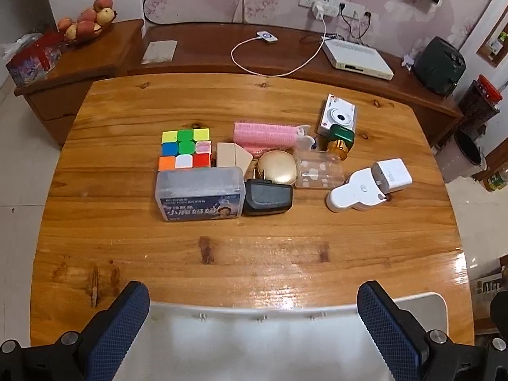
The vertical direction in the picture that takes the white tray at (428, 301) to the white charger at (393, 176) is up.
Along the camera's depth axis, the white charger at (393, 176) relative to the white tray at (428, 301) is farther.
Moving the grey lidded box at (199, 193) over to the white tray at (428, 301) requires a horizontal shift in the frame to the right.
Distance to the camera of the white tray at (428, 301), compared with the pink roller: closer.
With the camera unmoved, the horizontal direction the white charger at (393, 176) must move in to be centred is left.
